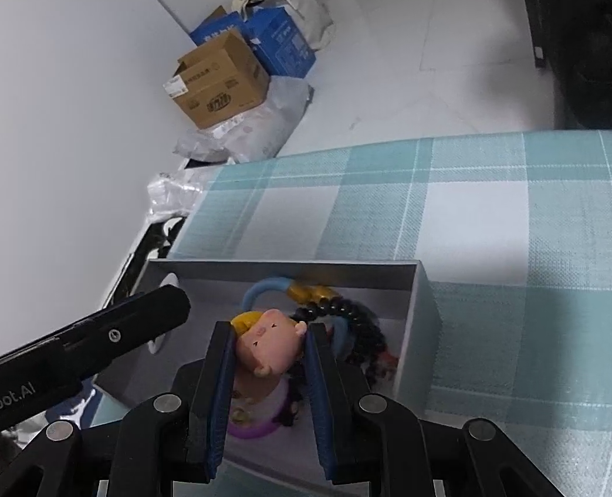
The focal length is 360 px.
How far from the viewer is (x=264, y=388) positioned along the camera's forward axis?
0.389 feet

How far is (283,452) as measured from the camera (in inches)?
6.93

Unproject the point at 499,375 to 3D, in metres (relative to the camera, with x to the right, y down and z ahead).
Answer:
(0.096, 0.062, 0.152)

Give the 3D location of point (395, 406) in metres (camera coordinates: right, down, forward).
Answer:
(0.022, 0.037, 0.078)

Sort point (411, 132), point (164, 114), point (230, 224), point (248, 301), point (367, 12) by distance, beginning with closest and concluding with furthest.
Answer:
point (248, 301)
point (230, 224)
point (411, 132)
point (164, 114)
point (367, 12)

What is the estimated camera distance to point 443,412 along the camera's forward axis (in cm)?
15.6

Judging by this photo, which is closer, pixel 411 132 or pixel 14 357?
pixel 14 357

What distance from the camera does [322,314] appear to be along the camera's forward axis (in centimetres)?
17.0

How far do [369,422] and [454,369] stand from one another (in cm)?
11.3

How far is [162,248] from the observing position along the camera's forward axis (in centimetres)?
101.8

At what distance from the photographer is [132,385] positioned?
21.3cm

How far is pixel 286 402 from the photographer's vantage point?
0.181 meters

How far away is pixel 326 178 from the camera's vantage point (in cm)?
28.8

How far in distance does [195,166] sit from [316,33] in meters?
0.785

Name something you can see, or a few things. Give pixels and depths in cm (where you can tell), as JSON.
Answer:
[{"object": "black bead bracelet", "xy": [356, 326]}, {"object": "small pig-faced figurine", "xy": [271, 344], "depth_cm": 11.1}, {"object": "blue ring", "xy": [271, 284]}]

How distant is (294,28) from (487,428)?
1.419 metres

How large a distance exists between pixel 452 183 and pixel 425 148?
0.141 feet

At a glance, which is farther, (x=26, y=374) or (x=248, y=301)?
(x=248, y=301)
